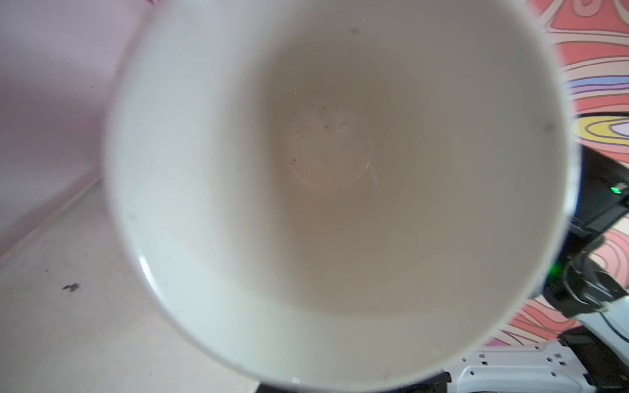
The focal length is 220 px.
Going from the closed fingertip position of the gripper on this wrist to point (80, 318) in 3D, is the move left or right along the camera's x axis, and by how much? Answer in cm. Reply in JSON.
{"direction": "left", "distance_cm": 17.9}

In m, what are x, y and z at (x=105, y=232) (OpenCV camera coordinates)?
(-0.193, 0.034, 0.201)

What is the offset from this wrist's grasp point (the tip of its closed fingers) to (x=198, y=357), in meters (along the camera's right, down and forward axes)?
(-0.117, 0.104, 0.127)

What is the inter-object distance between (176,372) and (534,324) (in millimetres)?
811

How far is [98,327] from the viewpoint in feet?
0.568

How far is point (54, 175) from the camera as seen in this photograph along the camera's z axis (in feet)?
0.627

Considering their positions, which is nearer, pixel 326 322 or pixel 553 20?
pixel 326 322

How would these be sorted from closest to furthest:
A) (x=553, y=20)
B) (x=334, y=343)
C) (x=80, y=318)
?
(x=334, y=343)
(x=80, y=318)
(x=553, y=20)

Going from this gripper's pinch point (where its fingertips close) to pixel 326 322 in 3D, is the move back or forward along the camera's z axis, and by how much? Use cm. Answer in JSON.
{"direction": "back", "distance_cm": 1.8}

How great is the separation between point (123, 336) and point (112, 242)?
0.077m

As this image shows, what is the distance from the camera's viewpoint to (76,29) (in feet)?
0.852

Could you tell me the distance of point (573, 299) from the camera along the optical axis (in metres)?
0.220

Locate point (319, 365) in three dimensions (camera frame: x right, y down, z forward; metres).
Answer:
(0.001, 0.046, 0.063)

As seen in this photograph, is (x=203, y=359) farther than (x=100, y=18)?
No

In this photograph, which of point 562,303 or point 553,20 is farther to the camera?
point 553,20

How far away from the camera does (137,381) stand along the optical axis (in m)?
0.179

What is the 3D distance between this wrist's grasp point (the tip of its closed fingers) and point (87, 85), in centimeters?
33.6

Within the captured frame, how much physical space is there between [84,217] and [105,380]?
4.85 inches

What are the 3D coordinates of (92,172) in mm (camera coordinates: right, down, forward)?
(-218, -19, 214)

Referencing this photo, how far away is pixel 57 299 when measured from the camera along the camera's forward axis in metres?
0.162

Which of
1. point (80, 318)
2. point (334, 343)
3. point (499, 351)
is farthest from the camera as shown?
point (499, 351)

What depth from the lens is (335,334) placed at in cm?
7.2

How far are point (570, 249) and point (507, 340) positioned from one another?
0.564 m

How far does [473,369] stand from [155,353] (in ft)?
1.474

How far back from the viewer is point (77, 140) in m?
0.215

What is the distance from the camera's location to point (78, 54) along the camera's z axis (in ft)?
0.819

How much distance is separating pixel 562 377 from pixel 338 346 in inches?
19.36
